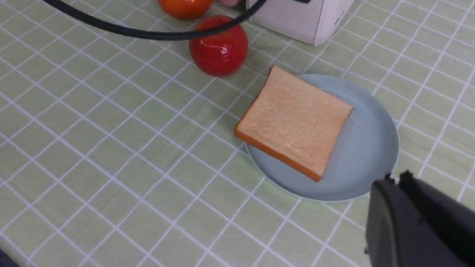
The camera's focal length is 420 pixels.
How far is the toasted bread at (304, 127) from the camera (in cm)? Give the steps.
Physical size ≈ 10.8 cm
Endpoints: (254, 100), (335, 144)
Size in the image = sqrt((335 - 254)^2 + (144 - 100)^2) = 92 px
Distance from the camera = focal length * physical size / size in the image = 420 * 10.8 / 92 = 49.3 cm
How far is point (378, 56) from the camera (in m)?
0.622
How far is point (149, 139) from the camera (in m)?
0.539
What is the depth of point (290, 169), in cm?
50.6
